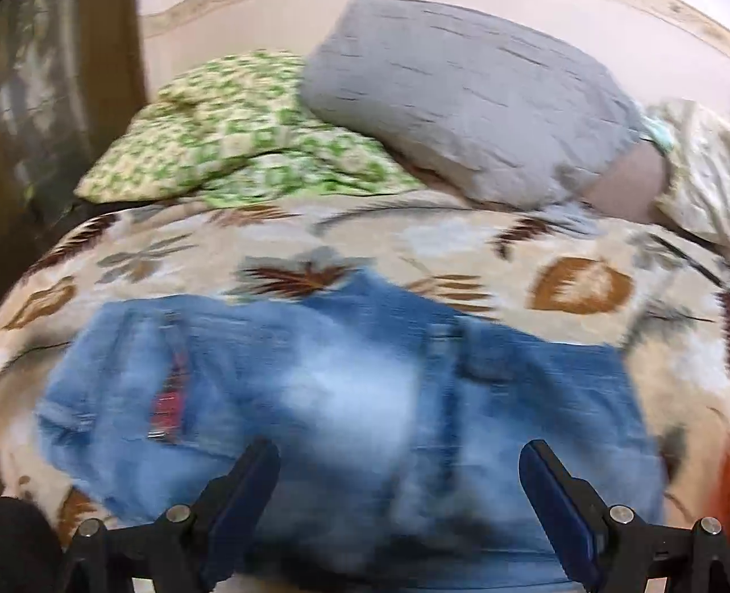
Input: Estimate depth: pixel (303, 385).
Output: It's about 0.237 meters away.
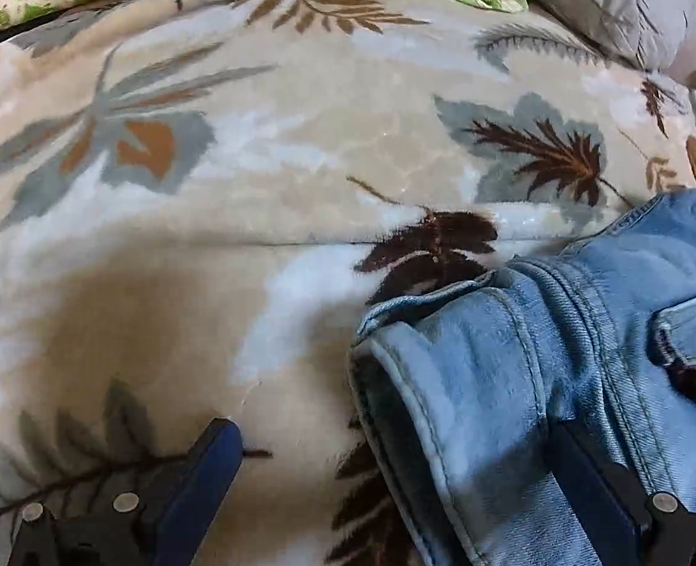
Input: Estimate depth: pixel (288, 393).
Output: It's about 0.120 meters away.
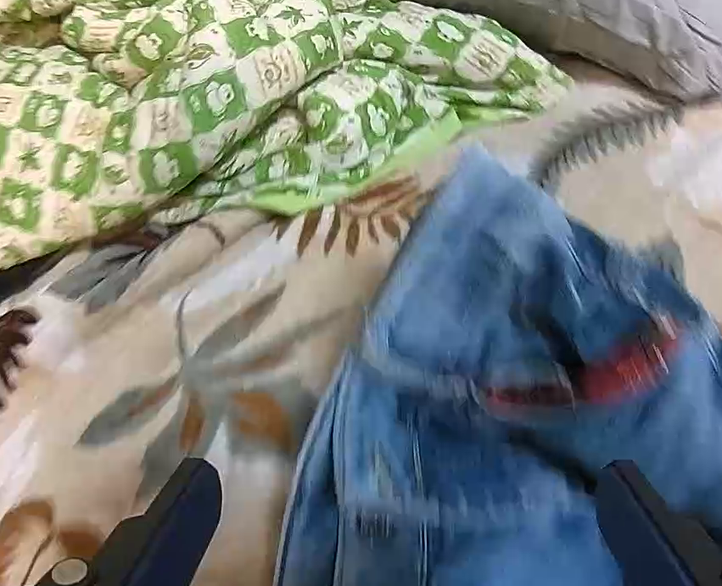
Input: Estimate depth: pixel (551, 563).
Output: It's about 0.181 meters away.
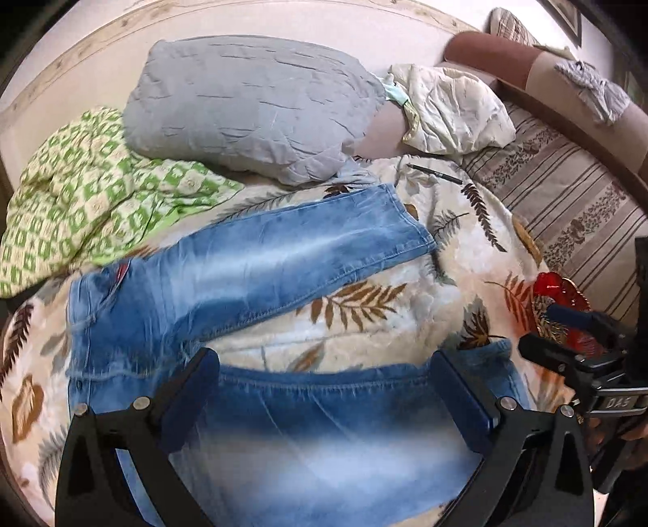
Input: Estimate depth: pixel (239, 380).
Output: It's about 0.226 meters away.
